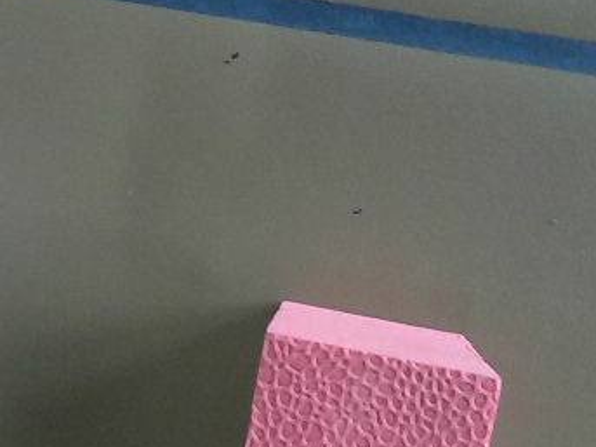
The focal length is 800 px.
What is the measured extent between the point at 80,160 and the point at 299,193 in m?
0.074

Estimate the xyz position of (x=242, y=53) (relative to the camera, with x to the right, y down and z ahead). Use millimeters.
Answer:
(-18, -55, 264)

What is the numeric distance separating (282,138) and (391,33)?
0.048 metres

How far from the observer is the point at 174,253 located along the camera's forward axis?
0.874 ft

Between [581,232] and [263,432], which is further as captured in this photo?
[581,232]

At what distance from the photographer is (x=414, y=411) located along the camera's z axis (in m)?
0.201

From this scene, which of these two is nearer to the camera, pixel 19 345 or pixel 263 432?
pixel 263 432

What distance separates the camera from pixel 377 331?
23.8 cm

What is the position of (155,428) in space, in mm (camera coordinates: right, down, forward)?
(-48, 70, 268)

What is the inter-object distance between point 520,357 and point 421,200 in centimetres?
6.0

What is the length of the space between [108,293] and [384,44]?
0.122 meters

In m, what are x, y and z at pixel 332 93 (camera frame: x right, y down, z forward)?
(0.011, -0.042, 0.262)

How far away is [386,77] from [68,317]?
132mm

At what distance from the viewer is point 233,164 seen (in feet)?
0.868

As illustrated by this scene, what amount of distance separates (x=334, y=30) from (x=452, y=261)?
0.274 feet

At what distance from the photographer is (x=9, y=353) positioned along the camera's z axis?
0.271 metres

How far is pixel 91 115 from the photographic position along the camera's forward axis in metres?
0.267

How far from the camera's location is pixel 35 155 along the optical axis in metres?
0.269

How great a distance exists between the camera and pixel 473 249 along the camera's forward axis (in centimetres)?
26.1

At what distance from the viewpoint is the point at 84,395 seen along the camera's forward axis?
0.269 metres
